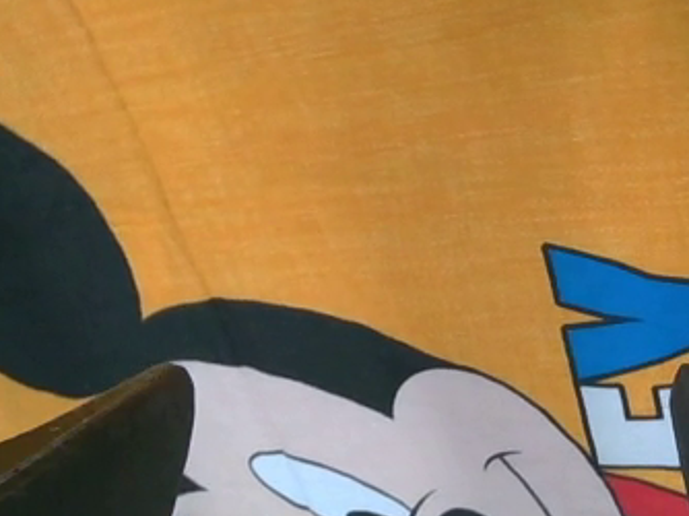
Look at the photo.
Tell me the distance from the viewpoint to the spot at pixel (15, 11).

28.5 centimeters

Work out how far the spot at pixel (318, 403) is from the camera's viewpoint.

33.6 centimeters

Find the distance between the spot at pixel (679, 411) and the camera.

14.0 centimeters

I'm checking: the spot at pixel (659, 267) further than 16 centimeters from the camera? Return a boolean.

True

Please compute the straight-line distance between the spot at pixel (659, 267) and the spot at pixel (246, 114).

14.1 centimeters

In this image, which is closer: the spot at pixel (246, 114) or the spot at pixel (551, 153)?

The spot at pixel (551, 153)

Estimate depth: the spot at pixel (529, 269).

25.9 centimeters

